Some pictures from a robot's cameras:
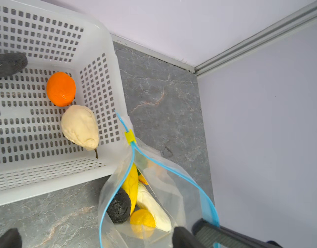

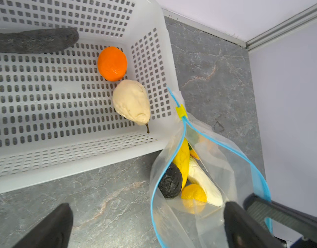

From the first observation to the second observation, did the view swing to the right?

no

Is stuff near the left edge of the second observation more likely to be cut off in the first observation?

yes

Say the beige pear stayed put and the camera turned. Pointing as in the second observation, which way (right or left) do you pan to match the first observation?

right

